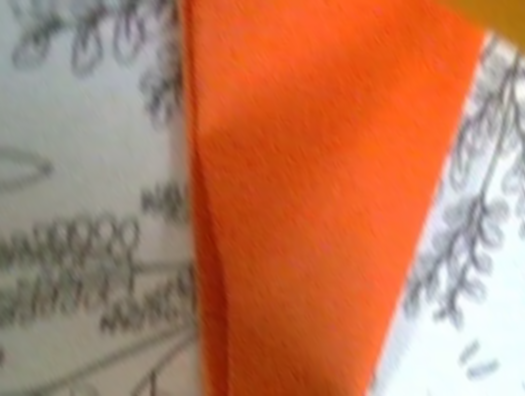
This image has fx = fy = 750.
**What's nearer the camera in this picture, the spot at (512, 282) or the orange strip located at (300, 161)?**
the orange strip located at (300, 161)

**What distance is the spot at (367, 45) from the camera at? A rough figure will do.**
approx. 3 inches

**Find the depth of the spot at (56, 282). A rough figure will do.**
approx. 3 inches

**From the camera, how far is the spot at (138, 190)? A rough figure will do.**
approx. 3 inches

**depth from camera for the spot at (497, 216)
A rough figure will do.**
approx. 4 inches

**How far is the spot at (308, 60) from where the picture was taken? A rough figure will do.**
approx. 3 inches

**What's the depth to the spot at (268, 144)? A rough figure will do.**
approx. 3 inches

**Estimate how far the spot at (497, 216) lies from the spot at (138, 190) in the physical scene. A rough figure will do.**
approx. 2 inches

